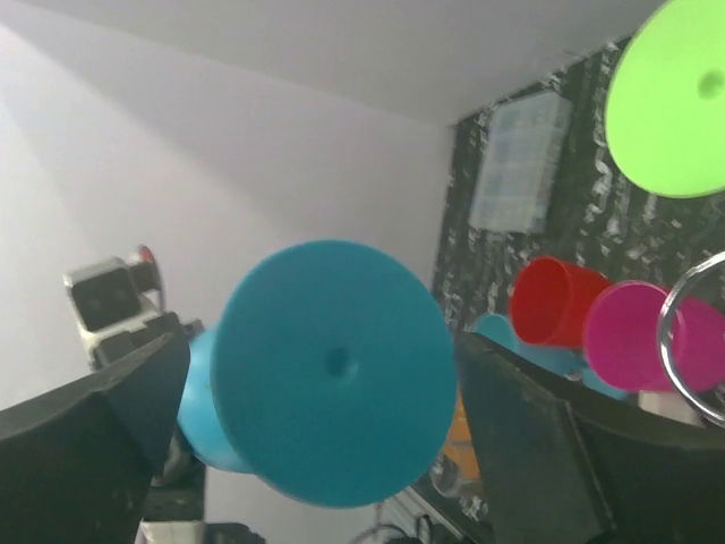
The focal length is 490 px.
Prompt: Would pulling the red cup seen at (545, 329) to the right bring it closer to the centre of the photo?
Response: no

Prompt: If I poke the pink cup seen at (622, 354) on its right side, will it slide toward the centre of the photo?
Response: yes

Prompt: If grasping right here misses the pink cup seen at (622, 354), should the retry be further to the right or left in the camera view?
Response: right

